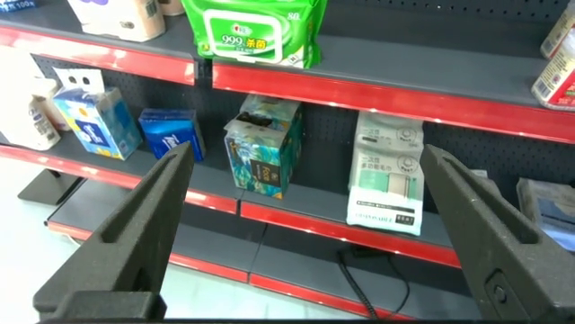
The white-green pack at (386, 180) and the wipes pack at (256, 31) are 0.482 metres apart.
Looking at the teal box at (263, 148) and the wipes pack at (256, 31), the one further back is the teal box.
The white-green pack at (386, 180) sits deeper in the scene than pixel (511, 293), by 0.653 metres.
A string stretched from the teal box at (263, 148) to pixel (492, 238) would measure 0.585 metres.
